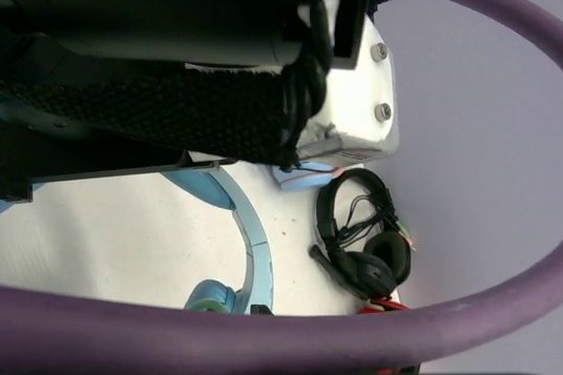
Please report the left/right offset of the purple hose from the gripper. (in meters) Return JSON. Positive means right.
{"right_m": -0.012}
